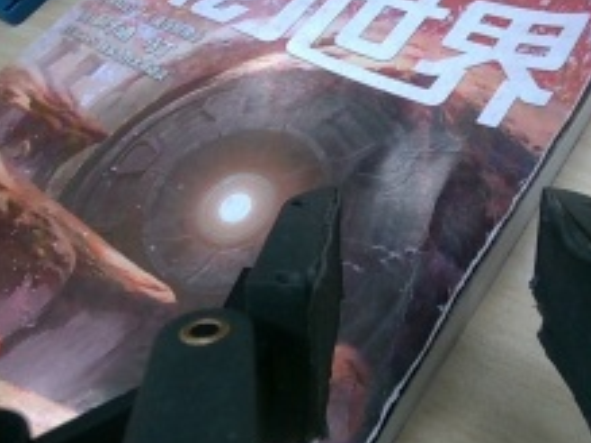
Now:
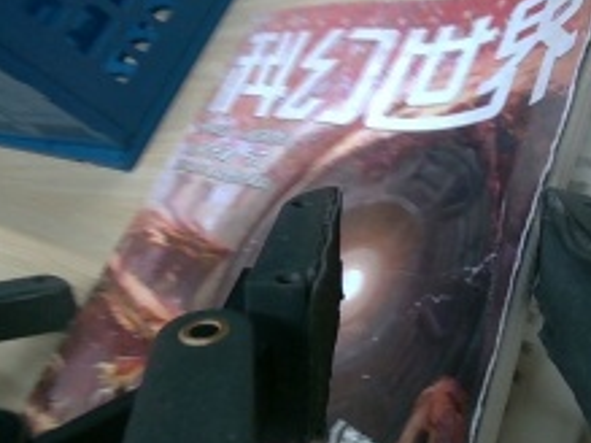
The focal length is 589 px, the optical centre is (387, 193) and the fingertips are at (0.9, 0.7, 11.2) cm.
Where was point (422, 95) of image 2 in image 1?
[353, 40]
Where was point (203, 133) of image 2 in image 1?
[105, 5]
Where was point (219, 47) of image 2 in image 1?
out of view
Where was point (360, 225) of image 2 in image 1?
[260, 151]
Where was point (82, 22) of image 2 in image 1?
out of view
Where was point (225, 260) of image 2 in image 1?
[96, 143]
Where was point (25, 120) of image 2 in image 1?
out of view
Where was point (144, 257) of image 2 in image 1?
out of view
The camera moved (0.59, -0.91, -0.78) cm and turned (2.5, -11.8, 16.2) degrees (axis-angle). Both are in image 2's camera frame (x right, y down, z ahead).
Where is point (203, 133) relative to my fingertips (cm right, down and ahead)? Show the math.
In image 1: (105, 5)
Lens distortion: small
Without the rotation = (105, 5) rotated by (-2.5, 11.8, -16.2) degrees = (210, 108)
Shift in y = 108 - 133 = -25 px
Pixels from centre = 108 - 193 = -85 px
Depth = (focal length * move down - pixels from centre * move ahead) / shift = (589 * (-0.91) - (-85) * (-0.78)) / (-25) = (-535.99 - 66.3) / (-25) = -602.29 / (-25) = 24.1 cm
Right of the camera = (x - centre x) * depth / focal length = (203 - 387) * 24.1 / 589 = -7.5 cm
Down from the camera = (y - centre y) * depth / focal length = (133 - 193) * 24.1 / 589 = -2.5 cm
Offset = (right, down, depth) - fingertips = (-7.5, -2.5, 24.1) - (0.9, 0.7, 11.2) = (-8.4, -3.2, 12.9) cm
Would the fingertips close on that exact spot? no
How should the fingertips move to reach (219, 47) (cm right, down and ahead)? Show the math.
In image 1: out of view, so can't triangulate
Depth ≈ 27.8 cm
Right of the camera = (x - centre x) * depth / focal length = (219 - 387) * 27.8 / 589 = -7.9 cm
Down from the camera = (y - centre y) * depth / focal length = (47 - 193) * 27.8 / 589 = -6.9 cm
Offset = (right, down, depth) - fingertips = (-7.9, -6.9, 27.8) - (0.9, 0.7, 11.2) = (-8.8, -7.6, 16.6) cm
Would the fingertips close on that exact spot? no
